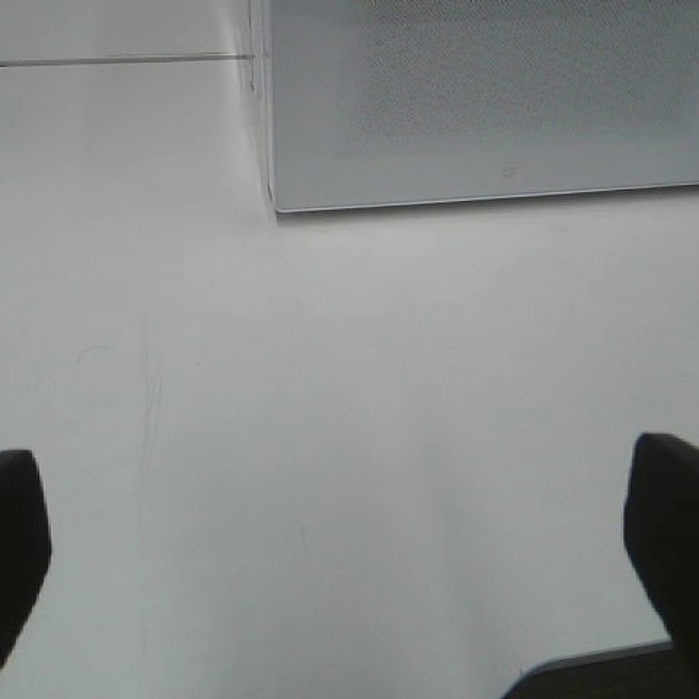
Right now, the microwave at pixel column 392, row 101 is 15 inches from the gripper tips.
